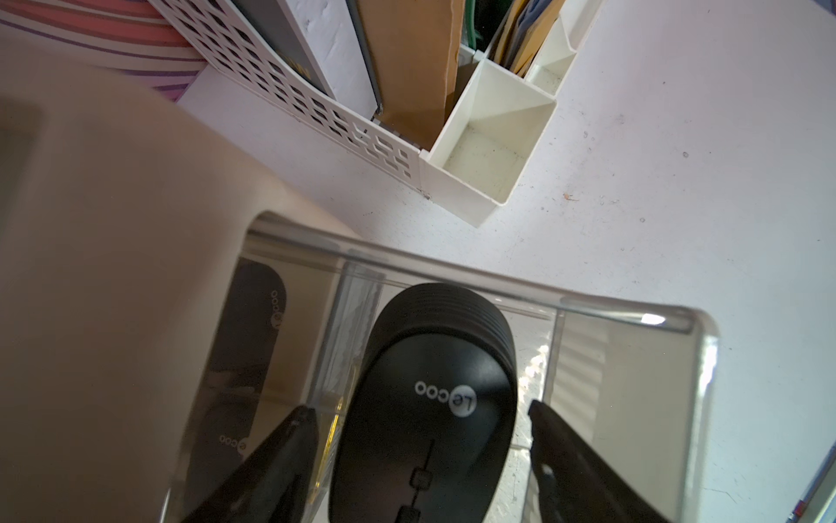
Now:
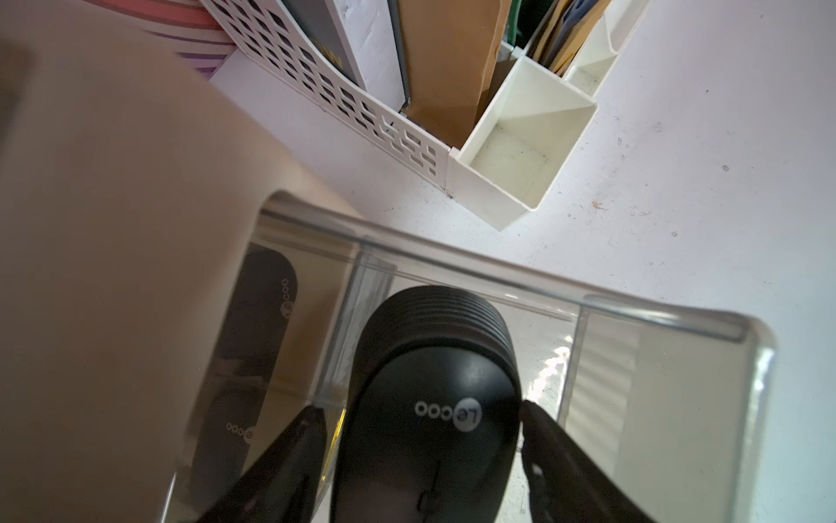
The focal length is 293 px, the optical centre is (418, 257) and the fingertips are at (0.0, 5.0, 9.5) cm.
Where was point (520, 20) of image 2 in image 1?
[480, 25]
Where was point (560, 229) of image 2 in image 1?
[535, 222]
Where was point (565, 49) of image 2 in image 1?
[523, 51]
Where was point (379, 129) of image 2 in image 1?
[352, 136]
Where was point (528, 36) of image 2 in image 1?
[488, 40]
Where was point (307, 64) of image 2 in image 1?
[277, 76]
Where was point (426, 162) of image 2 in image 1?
[400, 165]
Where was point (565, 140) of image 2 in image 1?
[531, 137]
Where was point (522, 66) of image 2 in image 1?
[484, 68]
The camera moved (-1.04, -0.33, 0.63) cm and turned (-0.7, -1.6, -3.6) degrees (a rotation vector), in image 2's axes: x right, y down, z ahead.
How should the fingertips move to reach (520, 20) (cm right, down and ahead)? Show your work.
Same point in image 1: (480, 25)
Lens distortion: small, but non-square pixels can throw off triangulation
Depth ≈ 20.6 cm
Right of the camera ≈ 7.2 cm
Down from the camera ≈ -15.6 cm
Offset = (right, down, depth) - fingertips = (7.2, -15.6, 20.6) - (0.0, 5.0, 9.5) = (7.2, -20.6, 11.1) cm
Would the fingertips close on that exact spot? no
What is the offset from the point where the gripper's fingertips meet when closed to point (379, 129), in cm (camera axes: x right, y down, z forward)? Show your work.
Same point in image 1: (352, 136)
Lens distortion: small
Without the rotation = (352, 136) rotated by (0.7, 1.6, 3.6) degrees = (368, 129)
Parallax in x = 368 - 379 = -11 px
Pixels from centre = 368 - 418 = -50 px
Depth = (focal length × move right - pixels from centre × move ahead) / parallax = (293 × (-1.04) - (-50) × 0.63) / (-11) = (-304.72 - (-31.5)) / (-11) = -273.22 / (-11) = 24.8 cm
Right of the camera ≈ -3.4 cm
Down from the camera ≈ -10.2 cm
Offset = (right, down, depth) - fingertips = (-3.4, -10.2, 24.8) - (0.0, 5.0, 9.5) = (-3.4, -15.2, 15.3) cm
Would the fingertips close on that exact spot? no
